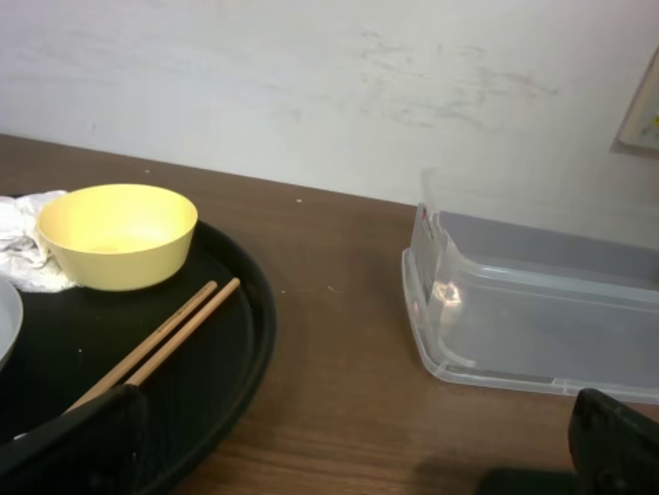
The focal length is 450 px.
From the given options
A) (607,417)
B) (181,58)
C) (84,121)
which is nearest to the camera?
(607,417)

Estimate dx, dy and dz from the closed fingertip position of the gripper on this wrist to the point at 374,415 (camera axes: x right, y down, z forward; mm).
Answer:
(25, 80, 207)

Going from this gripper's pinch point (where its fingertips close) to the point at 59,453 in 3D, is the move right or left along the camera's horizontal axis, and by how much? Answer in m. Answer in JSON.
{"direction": "left", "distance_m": 0.047}

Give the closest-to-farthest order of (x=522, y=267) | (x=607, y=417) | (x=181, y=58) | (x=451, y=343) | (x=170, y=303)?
(x=607, y=417)
(x=451, y=343)
(x=170, y=303)
(x=522, y=267)
(x=181, y=58)

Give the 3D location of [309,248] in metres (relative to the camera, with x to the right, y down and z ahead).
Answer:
(-0.020, 0.001, 0.483)

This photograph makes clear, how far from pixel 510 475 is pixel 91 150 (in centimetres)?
62.2

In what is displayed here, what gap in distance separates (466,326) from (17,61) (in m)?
0.625

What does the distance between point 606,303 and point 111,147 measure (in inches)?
24.10

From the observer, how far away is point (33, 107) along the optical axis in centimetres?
60.4

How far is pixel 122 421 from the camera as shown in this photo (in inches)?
3.48

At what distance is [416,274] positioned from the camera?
0.397 metres

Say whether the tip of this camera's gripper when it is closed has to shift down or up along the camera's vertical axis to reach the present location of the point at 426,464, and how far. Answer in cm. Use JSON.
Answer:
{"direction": "down", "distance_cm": 10.0}

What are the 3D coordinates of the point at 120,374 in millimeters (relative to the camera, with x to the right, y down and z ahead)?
(-133, 81, 292)

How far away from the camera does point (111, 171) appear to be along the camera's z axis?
1.891 feet

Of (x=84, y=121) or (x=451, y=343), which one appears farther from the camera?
(x=84, y=121)

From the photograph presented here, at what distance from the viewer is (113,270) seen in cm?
34.5

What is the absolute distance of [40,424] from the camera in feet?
0.865

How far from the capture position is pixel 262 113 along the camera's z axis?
1.906ft

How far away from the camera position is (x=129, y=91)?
58.2cm

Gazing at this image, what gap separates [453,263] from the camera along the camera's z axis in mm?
290

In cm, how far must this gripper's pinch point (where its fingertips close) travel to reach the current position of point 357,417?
21.9

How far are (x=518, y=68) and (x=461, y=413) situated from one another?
42.2 cm

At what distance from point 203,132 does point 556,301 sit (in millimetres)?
482

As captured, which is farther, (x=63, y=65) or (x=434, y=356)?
(x=63, y=65)

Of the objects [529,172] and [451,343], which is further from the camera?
[529,172]

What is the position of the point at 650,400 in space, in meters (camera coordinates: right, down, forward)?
(0.258, 0.123, 0.341)

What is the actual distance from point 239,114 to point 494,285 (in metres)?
0.422
